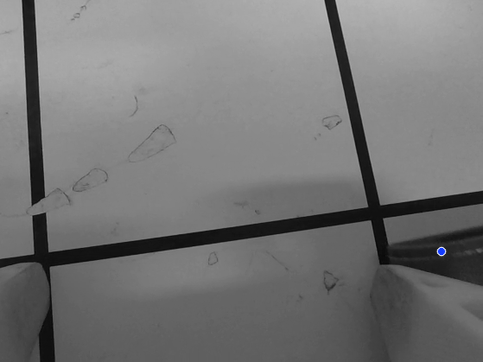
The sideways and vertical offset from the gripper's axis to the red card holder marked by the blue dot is 6.1 centimetres right and 1.0 centimetres up.
